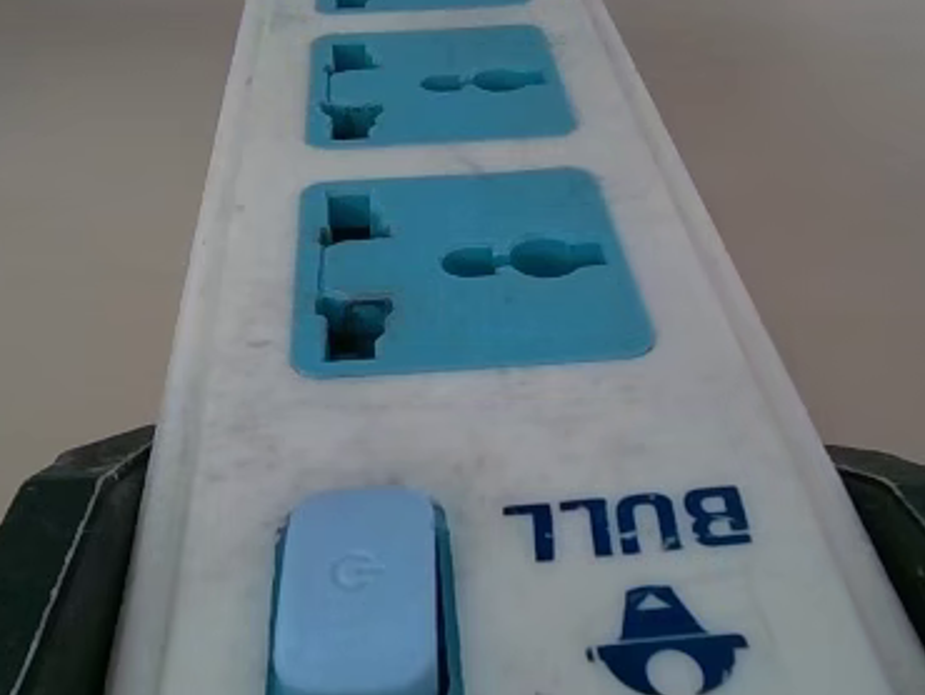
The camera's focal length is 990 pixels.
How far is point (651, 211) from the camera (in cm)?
10.3
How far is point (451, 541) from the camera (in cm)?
7.1
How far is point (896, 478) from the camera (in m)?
0.080
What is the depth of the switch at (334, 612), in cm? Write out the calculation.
True span ~ 1.1 cm
Opposite edges: (273, 612), (443, 612)
Span in the image = 443 - 273 = 170 px
Distance = focal length * true span / span in the image = 990 * 1.1 / 170 = 6.4 cm
